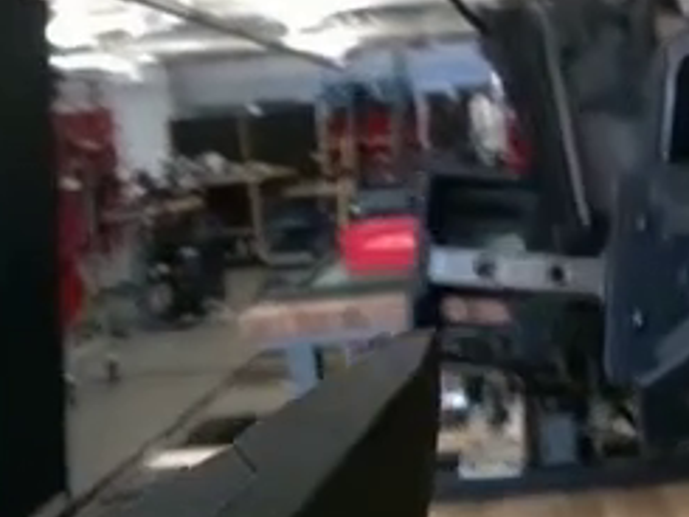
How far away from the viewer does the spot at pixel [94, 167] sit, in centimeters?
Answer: about 542.9 cm
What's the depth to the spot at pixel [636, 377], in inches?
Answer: about 8.4 in
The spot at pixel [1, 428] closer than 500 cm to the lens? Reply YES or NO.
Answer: YES
